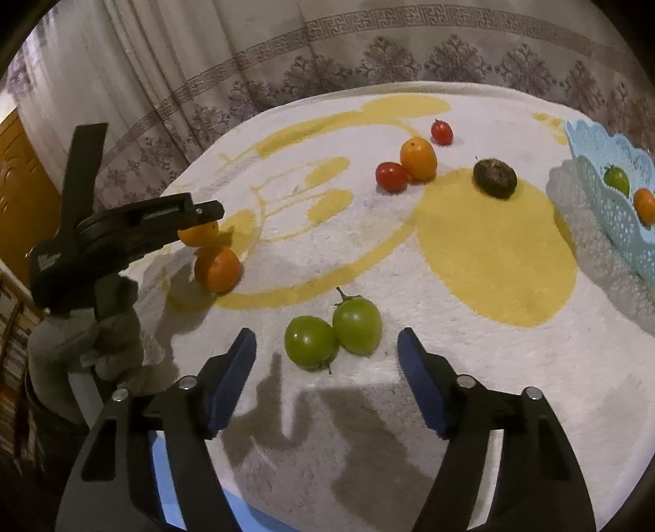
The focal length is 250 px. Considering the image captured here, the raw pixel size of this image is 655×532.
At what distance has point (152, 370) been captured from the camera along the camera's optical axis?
6.67 inches

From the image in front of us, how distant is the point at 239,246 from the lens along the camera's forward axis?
0.748 ft

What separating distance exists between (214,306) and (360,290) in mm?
120

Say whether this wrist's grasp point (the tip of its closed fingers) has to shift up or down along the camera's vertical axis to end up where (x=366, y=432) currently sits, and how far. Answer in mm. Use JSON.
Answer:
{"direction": "down", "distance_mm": 49}

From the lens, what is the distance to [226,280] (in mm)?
190

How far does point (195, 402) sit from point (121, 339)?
0.356 ft

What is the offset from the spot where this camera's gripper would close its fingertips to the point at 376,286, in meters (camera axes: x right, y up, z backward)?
(0.032, 0.025, -0.032)

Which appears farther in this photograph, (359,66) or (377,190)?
(359,66)

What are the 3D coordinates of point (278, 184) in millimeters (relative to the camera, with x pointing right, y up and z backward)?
(-53, 95, -273)

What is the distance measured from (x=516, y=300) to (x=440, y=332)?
55 millimetres

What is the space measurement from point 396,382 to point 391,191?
156mm

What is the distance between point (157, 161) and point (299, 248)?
0.82 m

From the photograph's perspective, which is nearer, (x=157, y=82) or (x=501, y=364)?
(x=501, y=364)

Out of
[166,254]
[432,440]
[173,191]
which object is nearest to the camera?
[432,440]

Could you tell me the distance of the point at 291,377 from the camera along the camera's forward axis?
0.463 feet

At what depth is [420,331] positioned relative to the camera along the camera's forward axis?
134 millimetres

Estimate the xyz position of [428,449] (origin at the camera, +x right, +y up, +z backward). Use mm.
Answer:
(51, -91, -93)

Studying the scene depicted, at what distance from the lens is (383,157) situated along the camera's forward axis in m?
0.25

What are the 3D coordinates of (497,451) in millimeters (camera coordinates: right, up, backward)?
(86, -92, -78)

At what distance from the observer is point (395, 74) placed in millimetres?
411

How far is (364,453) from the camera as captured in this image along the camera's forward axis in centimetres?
10.3

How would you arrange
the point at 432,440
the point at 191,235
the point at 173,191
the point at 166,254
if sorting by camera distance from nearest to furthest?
the point at 432,440 < the point at 191,235 < the point at 166,254 < the point at 173,191

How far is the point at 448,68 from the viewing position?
0.35 m

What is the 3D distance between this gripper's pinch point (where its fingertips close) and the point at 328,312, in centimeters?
3.3

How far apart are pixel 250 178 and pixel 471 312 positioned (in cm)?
28.8

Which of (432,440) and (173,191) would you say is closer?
(432,440)

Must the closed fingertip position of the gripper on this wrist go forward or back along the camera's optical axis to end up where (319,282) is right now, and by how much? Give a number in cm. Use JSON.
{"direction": "forward", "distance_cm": 4.8}
